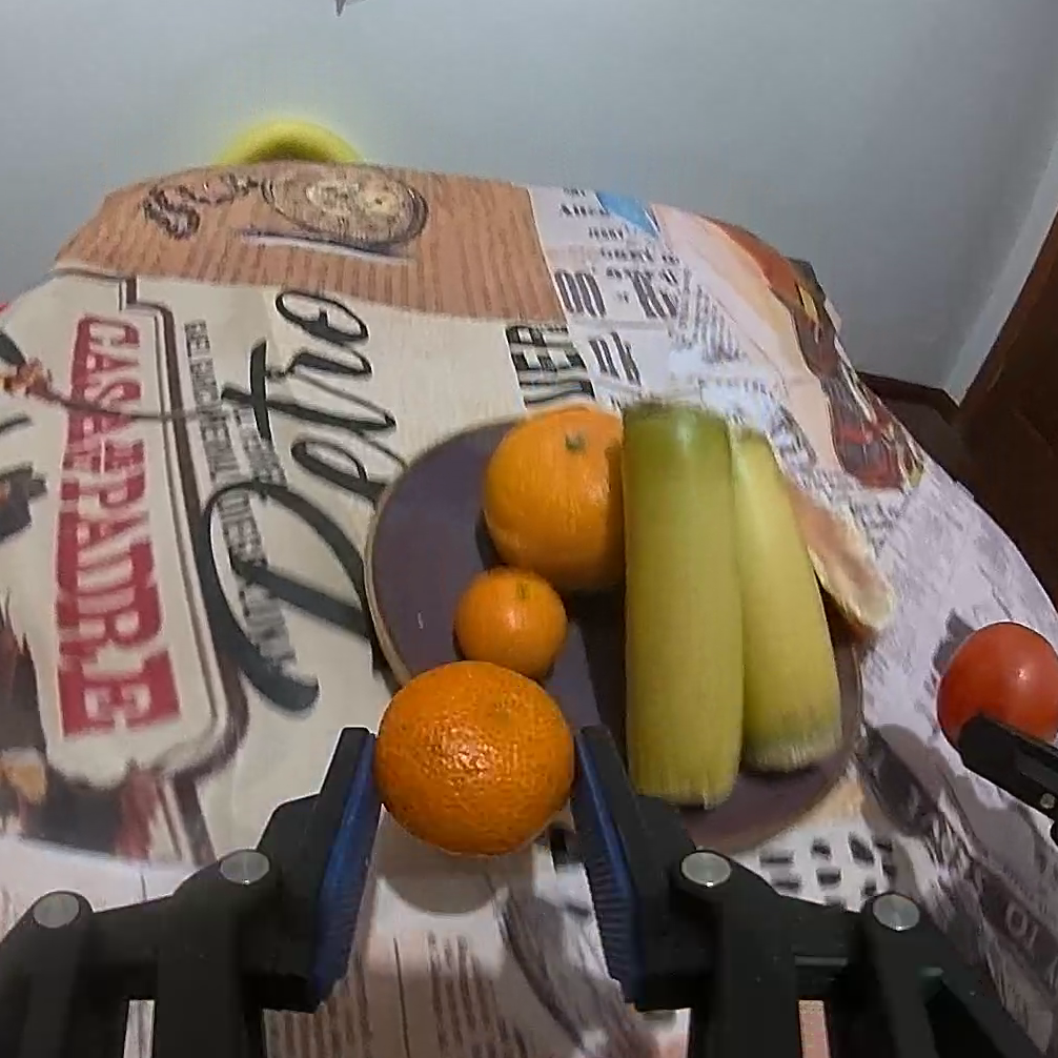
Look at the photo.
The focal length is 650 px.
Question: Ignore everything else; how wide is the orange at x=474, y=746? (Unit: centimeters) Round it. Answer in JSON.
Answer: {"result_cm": 4}

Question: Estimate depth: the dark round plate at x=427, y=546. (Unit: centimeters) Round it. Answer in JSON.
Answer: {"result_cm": 22}

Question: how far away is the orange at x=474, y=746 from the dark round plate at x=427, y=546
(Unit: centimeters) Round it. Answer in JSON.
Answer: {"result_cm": 12}

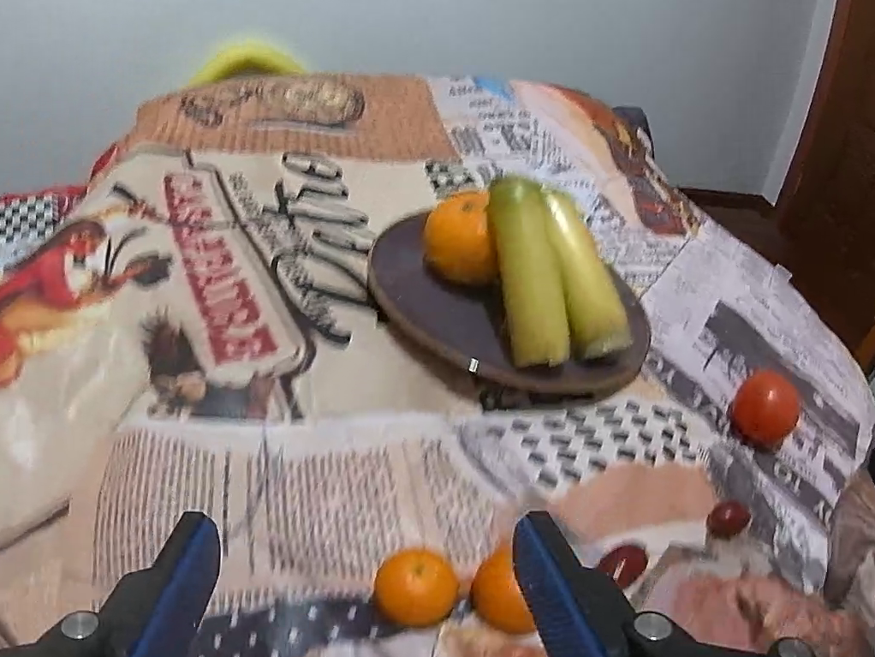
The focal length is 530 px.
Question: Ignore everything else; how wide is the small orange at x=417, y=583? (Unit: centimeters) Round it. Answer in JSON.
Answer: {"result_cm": 3}

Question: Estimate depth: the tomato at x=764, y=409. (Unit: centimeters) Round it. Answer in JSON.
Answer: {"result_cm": 27}

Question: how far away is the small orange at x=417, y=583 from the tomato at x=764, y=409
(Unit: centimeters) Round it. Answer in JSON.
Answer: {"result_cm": 25}

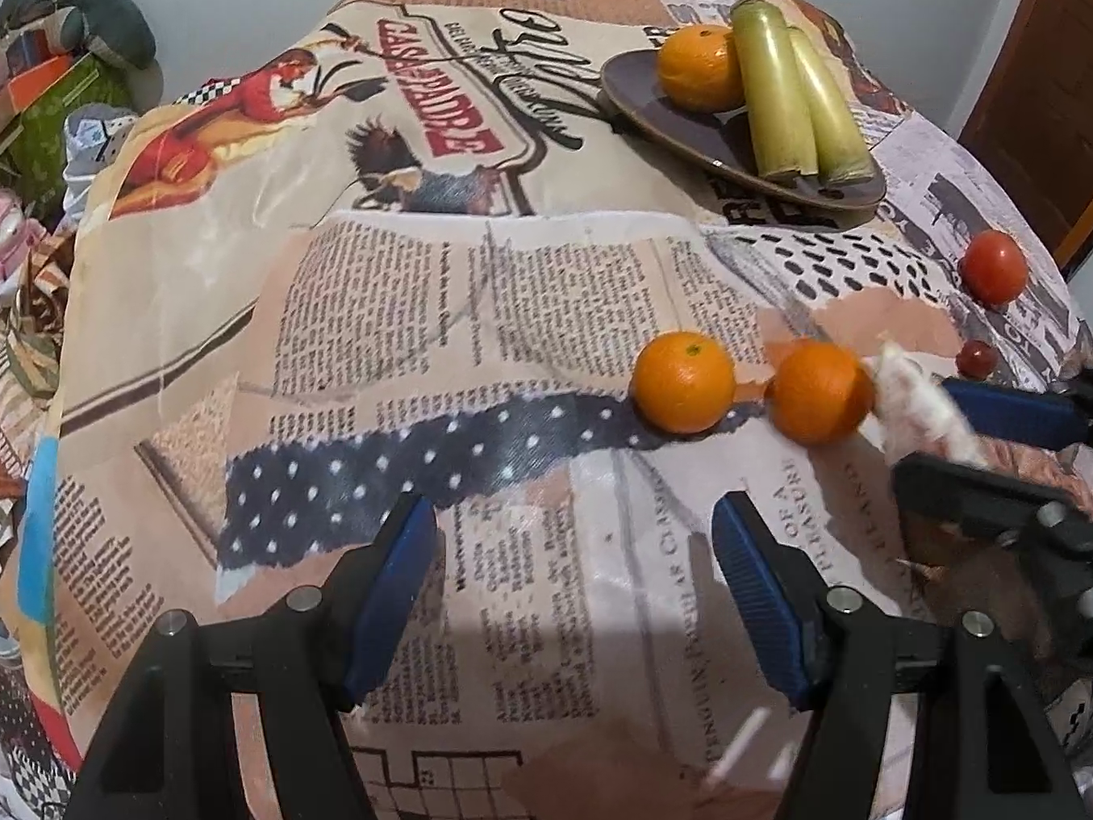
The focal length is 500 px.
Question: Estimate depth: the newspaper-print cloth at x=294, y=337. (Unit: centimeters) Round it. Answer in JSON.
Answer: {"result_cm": 16}

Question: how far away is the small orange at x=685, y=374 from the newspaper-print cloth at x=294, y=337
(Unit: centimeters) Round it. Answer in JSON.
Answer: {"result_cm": 14}

